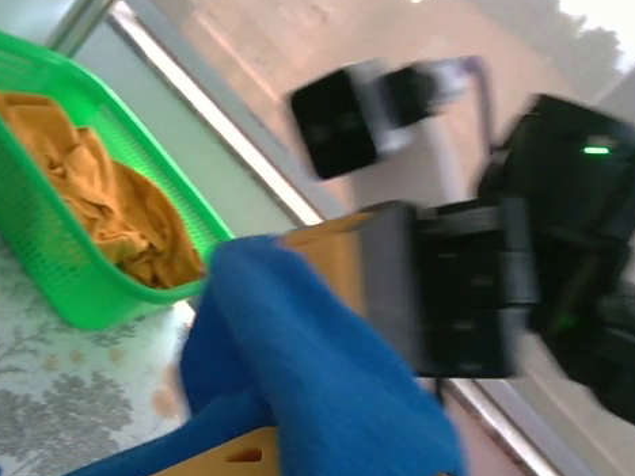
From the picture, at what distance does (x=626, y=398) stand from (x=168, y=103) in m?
0.689

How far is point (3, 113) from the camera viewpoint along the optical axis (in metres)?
0.474

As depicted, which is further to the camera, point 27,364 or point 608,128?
point 27,364

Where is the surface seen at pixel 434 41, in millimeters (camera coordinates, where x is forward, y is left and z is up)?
(680, -145, 244)

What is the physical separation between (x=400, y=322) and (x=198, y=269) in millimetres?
475

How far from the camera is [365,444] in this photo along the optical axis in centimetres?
7.1

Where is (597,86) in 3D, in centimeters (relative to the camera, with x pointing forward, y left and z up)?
(66.4, -33.4, 18.1)

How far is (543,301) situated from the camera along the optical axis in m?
0.277

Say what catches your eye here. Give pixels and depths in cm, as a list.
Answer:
- basket (30,232): 46.1 cm

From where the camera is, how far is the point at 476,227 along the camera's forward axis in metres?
0.198

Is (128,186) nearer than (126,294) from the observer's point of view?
No

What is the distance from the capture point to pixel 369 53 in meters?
0.697

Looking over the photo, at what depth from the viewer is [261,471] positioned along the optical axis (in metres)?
0.072

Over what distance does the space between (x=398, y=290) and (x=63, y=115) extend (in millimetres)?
542

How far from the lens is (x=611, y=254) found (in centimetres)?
25.9

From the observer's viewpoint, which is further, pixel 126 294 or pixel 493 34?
pixel 493 34

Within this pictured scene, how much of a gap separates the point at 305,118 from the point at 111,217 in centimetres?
41.8

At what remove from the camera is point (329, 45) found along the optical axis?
27.74 inches
